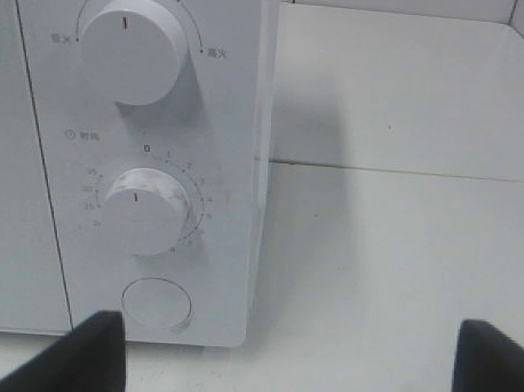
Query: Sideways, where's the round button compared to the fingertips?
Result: left 6.9cm
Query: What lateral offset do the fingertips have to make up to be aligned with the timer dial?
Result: left 6.4cm
